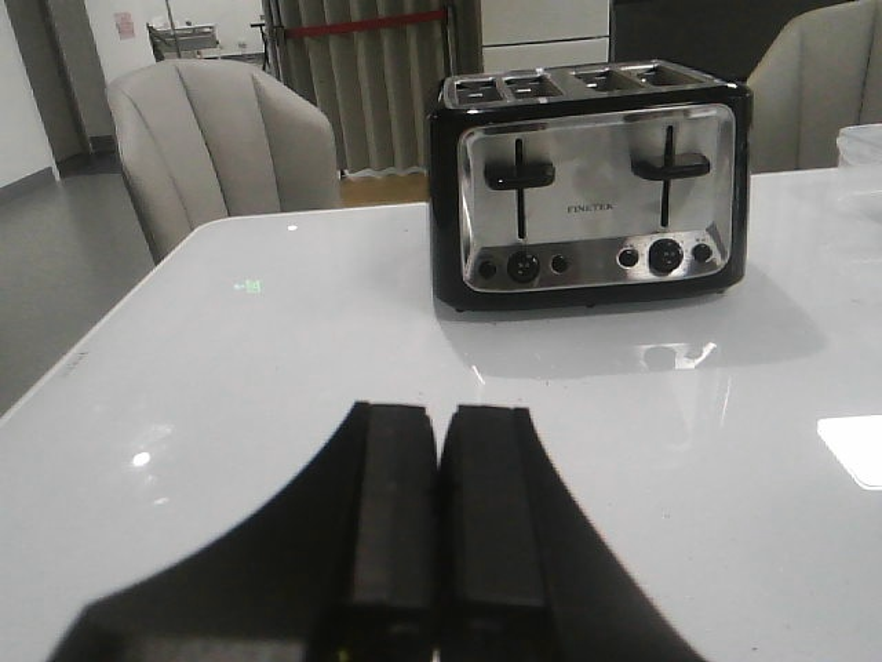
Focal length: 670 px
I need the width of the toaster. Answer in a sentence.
Width-wise, the toaster comes in at 9.8 inches.
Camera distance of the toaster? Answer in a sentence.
The estimated depth of the toaster from the camera is 20.9 inches.
